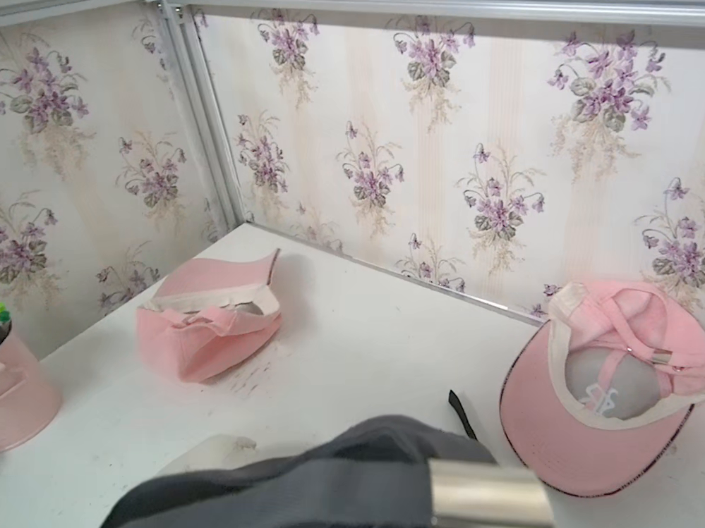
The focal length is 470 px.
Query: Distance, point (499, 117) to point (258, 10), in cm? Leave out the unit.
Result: 39.0
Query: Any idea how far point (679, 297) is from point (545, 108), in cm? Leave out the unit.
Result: 27.4
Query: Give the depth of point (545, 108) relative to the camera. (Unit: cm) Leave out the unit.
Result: 52.8
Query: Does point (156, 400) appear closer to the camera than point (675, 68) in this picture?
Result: No.
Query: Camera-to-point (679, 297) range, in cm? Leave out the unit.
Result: 53.7
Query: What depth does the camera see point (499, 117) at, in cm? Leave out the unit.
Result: 56.8
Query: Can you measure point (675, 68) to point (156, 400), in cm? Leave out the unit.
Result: 68.3
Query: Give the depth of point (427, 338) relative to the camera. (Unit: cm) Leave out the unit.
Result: 63.8
